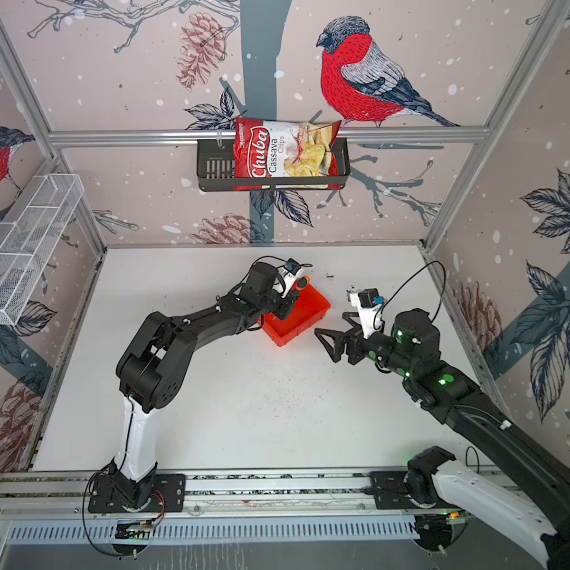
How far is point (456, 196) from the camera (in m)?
1.10
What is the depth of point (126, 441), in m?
0.59
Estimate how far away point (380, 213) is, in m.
1.19
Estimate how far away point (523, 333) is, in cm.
85.5
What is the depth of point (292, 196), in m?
1.15
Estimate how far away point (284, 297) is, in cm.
85.5
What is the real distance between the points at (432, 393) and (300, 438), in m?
0.39
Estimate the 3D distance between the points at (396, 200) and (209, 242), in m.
0.66
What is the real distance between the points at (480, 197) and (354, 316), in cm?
58.0
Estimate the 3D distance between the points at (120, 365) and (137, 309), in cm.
53.6
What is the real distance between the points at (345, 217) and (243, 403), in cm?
71.2
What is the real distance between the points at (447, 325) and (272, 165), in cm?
69.4
